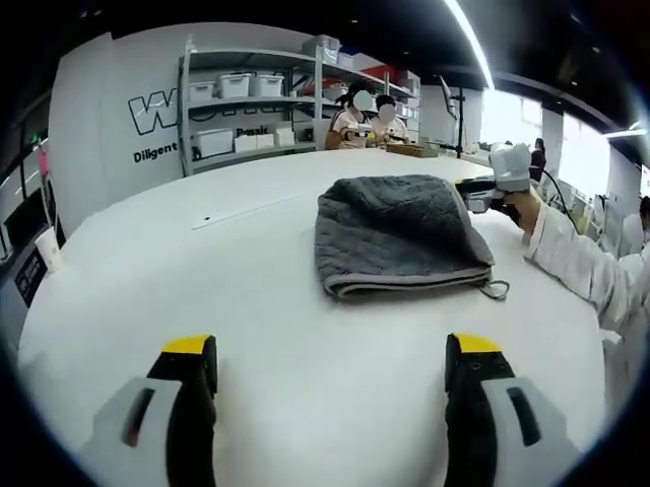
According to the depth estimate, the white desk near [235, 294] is 178 millimeters from the camera.
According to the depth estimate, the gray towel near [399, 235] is 218 millimeters from the camera.
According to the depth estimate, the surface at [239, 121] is 2173 millimeters from the camera.
